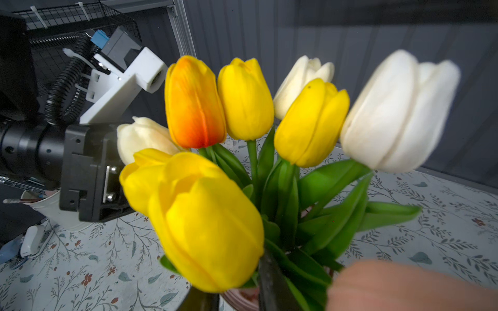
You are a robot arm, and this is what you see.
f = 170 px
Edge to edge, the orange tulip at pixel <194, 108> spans 2.9 cm.
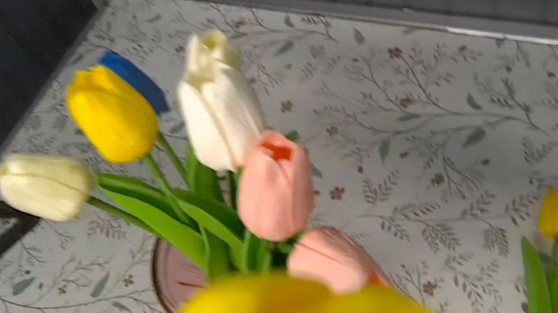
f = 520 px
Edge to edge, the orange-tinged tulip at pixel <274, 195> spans 3.2 cm.
